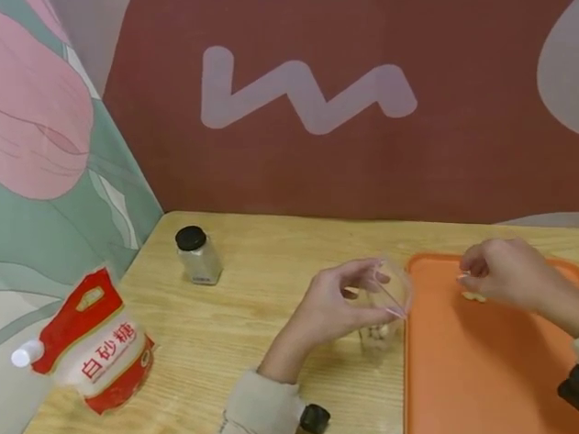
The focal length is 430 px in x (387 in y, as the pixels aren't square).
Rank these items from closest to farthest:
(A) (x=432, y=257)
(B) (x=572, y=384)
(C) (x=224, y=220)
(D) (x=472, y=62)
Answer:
(B) (x=572, y=384) → (D) (x=472, y=62) → (A) (x=432, y=257) → (C) (x=224, y=220)

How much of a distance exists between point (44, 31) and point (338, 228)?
53.1 centimetres

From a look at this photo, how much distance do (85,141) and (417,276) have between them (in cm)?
51.9

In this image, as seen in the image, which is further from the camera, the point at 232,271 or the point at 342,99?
the point at 232,271

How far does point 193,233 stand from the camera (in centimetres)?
61.4

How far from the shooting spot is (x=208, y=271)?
0.650 meters

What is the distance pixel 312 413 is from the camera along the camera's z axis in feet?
1.508

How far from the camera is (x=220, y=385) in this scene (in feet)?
1.793

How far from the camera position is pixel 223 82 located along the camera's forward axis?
22.56 inches

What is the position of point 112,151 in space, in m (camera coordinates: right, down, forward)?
(-0.281, -0.116, 0.668)

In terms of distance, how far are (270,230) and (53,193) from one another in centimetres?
34.7

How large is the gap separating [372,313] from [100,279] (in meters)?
0.298

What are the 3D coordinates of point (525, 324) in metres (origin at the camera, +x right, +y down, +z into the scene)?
(0.286, 0.144, 0.554)

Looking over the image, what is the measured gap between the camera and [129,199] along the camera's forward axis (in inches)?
28.57

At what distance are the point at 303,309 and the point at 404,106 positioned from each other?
30.2cm

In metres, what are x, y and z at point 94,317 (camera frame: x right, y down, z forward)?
(-0.218, 0.124, 0.469)

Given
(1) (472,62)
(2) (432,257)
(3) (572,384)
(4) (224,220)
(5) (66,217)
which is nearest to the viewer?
(3) (572,384)

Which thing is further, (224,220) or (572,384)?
(224,220)

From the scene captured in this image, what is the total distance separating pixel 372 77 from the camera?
1.744 feet

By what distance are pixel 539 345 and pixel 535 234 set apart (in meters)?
0.197

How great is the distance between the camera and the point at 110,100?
63.9 cm

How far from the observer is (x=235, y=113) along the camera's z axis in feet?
1.996

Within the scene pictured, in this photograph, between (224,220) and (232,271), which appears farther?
(224,220)
